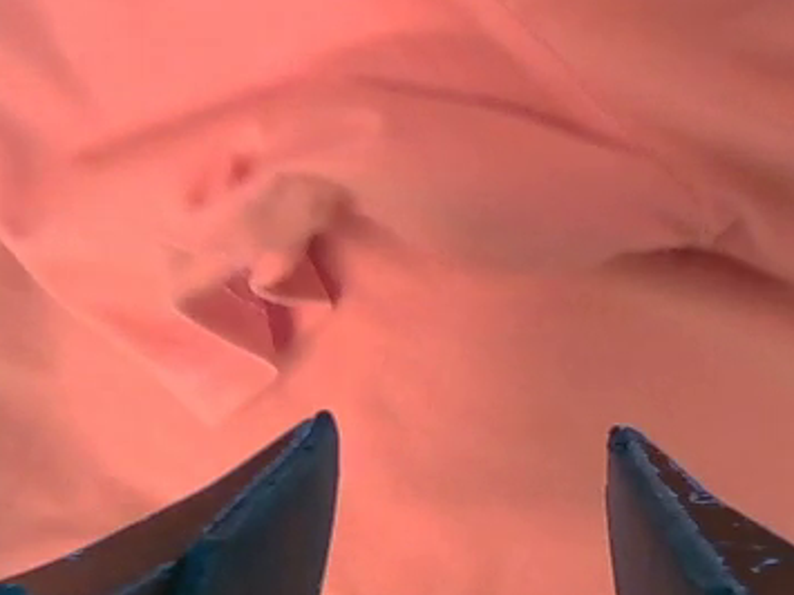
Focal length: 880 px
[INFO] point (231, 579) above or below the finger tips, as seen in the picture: below
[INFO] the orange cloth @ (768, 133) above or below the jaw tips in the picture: above
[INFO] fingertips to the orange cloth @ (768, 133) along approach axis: 0.083 metres
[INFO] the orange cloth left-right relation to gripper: right
